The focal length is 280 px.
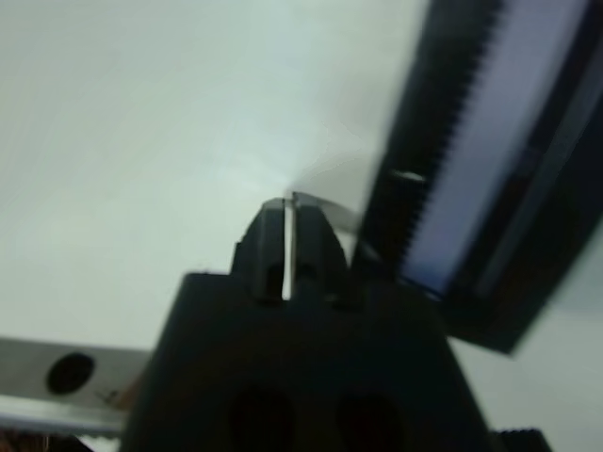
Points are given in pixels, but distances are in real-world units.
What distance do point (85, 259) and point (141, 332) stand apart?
6.2 cm

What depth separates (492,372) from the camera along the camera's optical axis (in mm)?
121

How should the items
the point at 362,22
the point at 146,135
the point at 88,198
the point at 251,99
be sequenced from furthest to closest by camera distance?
1. the point at 88,198
2. the point at 146,135
3. the point at 251,99
4. the point at 362,22

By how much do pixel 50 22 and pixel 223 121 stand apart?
0.329 ft

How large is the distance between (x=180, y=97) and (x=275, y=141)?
44mm

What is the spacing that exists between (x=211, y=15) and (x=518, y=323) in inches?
5.42

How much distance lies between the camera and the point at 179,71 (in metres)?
0.107

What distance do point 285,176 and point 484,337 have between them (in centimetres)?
8.4

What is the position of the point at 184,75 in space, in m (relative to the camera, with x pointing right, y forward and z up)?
(-0.039, 0.107, 0.059)

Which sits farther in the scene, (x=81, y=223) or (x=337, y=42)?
(x=81, y=223)

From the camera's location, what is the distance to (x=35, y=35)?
129 millimetres

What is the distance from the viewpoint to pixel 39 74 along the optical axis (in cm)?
13.8

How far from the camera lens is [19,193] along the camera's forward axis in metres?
0.184

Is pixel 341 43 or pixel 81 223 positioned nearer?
pixel 341 43

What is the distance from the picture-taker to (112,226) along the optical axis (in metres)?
0.159

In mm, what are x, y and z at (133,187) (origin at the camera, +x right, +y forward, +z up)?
(-77, 141, 20)

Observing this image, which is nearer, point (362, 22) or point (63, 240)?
point (362, 22)

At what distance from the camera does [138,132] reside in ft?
0.416

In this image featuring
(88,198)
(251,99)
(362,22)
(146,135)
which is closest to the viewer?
(362,22)

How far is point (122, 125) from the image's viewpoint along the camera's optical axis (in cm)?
12.9

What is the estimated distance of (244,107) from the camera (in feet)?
0.338

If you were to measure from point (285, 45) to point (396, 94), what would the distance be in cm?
3.9

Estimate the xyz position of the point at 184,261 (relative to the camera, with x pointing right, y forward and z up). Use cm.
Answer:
(-5.4, 14.8, -1.8)
